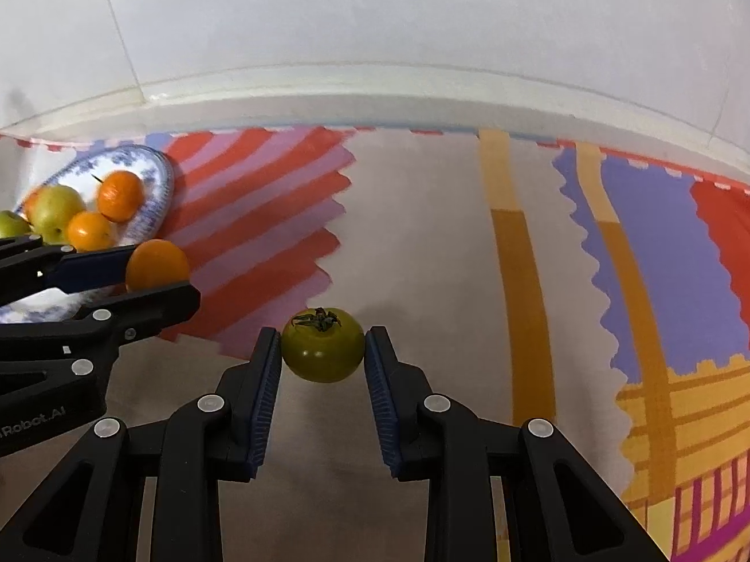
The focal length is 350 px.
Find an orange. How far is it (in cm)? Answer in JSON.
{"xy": [158, 269], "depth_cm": 14.9}
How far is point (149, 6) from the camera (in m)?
0.225
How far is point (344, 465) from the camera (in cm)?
12.9
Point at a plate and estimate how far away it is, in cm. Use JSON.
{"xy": [160, 186], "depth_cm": 25.2}
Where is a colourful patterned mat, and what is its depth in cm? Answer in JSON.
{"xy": [432, 249], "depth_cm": 20.1}
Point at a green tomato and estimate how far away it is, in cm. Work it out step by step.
Pixel: (324, 344)
Edges: (323, 307), (323, 384)
Span in the image = 384 - 307 = 77 px
True span ≈ 2.5 cm
Distance from the camera = focal length · true span / span in the image = 350 · 2.5 / 77 = 11.4 cm
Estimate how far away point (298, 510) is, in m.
0.117
